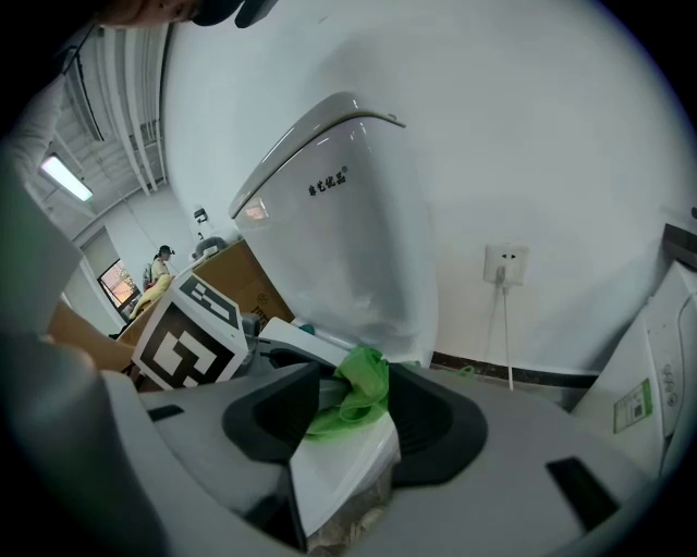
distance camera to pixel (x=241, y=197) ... 8.7 in
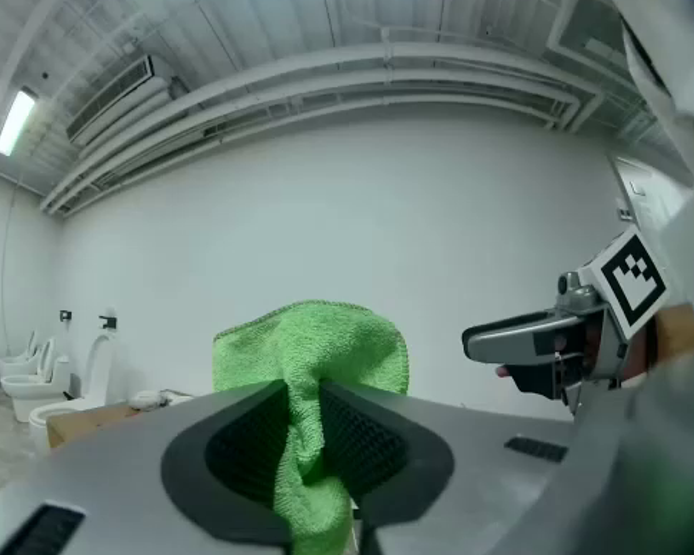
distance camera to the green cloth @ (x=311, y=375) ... 4.1 in
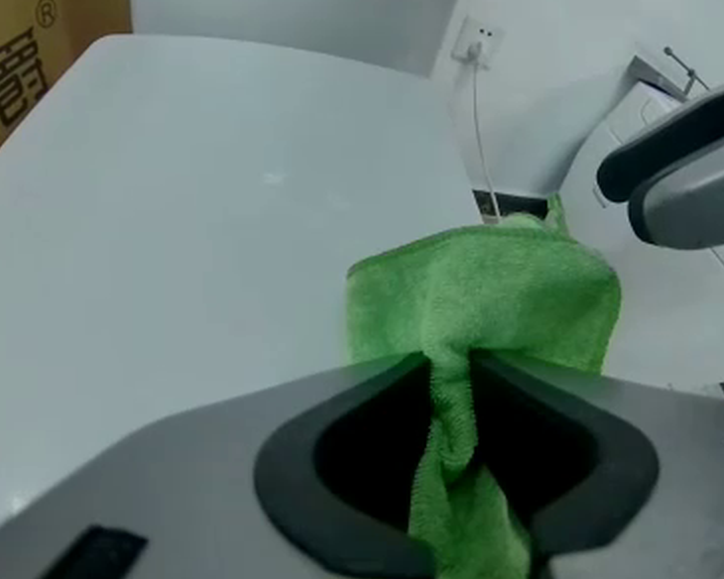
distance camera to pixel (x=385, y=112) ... 8.7 in
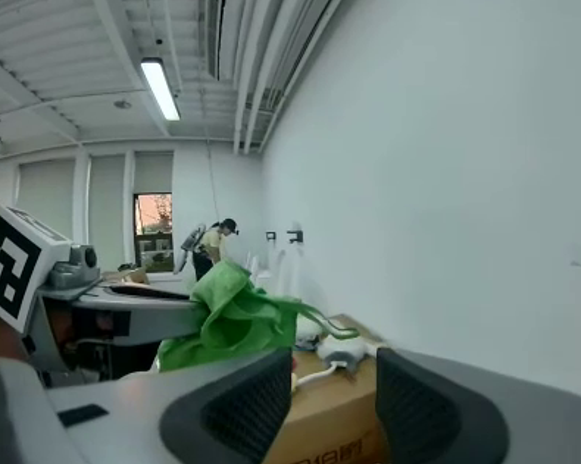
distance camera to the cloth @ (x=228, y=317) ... 6.4 in
